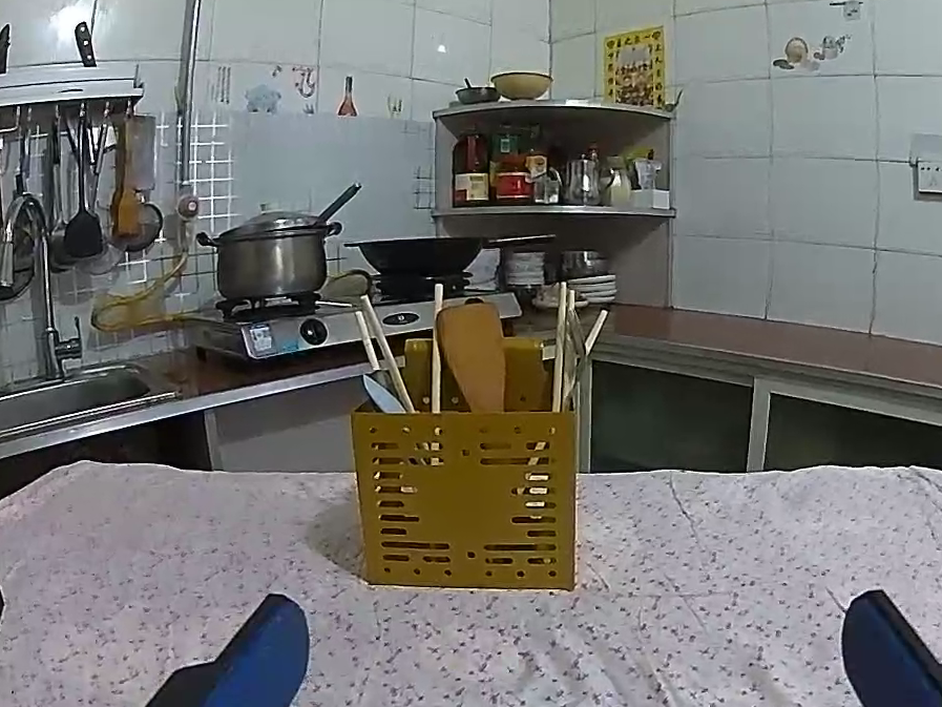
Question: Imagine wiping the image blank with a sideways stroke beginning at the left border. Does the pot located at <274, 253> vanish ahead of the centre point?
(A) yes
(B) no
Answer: A

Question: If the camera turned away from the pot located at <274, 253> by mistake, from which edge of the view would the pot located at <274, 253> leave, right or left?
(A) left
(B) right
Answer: A

